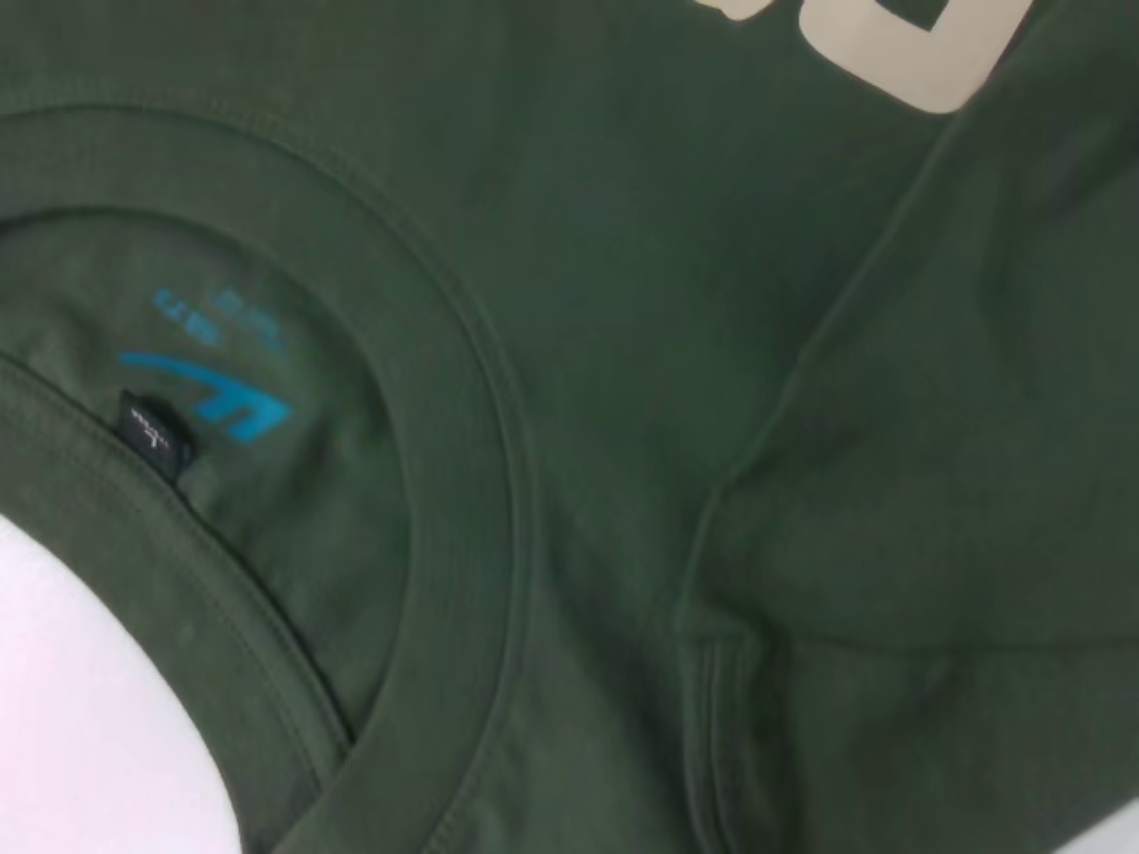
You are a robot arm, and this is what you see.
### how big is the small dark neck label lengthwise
1.9 centimetres

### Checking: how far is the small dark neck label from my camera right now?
21.4 centimetres

